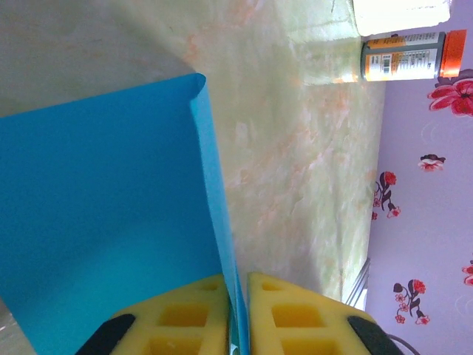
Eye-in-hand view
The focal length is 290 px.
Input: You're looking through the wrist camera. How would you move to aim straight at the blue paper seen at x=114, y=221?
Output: left: 1.8 inches; up: 0.4 inches
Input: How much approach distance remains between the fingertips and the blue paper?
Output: ~0.5 inches
